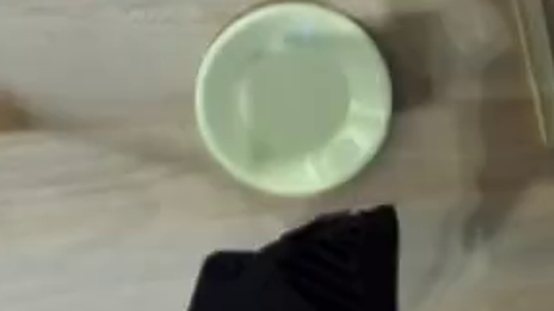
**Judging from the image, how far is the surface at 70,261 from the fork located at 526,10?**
22 centimetres.

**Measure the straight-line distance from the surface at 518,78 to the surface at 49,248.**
22 centimetres.

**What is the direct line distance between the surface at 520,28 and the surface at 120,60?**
17 centimetres.

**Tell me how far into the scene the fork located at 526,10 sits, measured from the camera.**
29 centimetres.

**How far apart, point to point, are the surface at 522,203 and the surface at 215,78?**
15 centimetres.

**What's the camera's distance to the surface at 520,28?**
29 centimetres.

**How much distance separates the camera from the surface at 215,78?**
29 centimetres.

